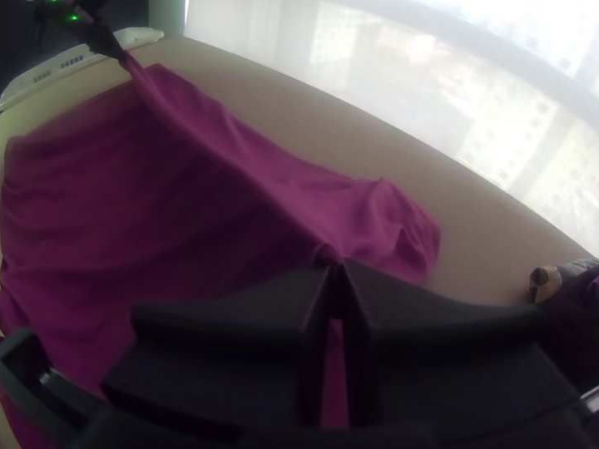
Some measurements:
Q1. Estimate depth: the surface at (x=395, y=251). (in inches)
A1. 8.9 in.

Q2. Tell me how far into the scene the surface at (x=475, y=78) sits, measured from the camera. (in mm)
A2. 430 mm.

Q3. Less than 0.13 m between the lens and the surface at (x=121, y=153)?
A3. Nope.

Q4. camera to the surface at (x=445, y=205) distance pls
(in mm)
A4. 297 mm.

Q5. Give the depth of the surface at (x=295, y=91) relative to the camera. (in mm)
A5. 438 mm.

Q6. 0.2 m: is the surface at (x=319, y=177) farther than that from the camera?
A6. Yep.

